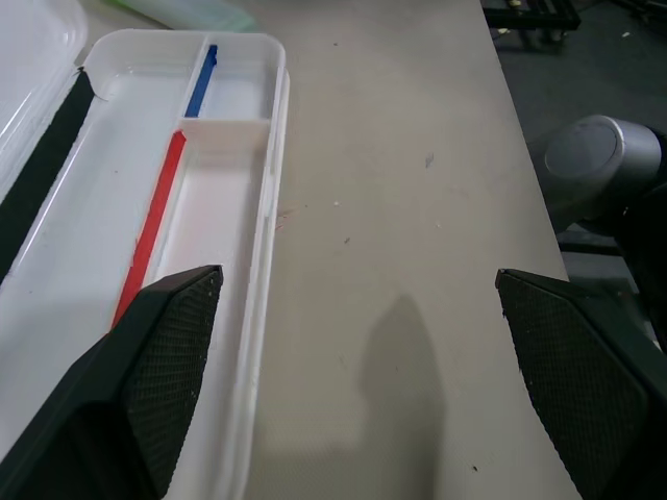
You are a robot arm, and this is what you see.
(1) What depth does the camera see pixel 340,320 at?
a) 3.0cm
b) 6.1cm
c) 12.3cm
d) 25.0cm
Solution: c
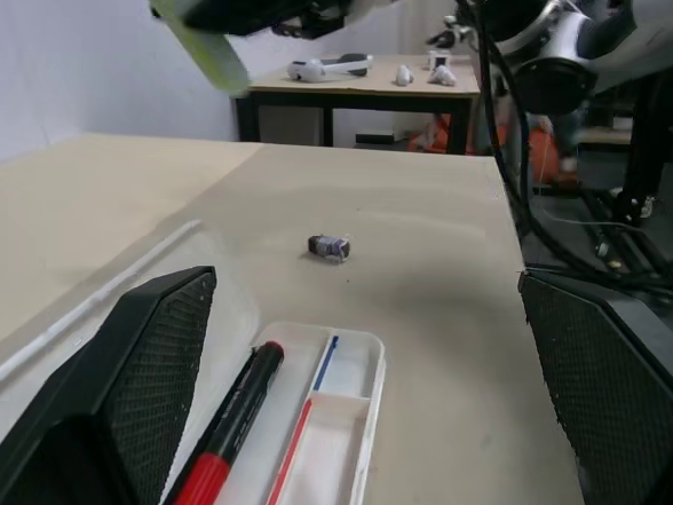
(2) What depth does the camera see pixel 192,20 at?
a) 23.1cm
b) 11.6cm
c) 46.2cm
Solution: a
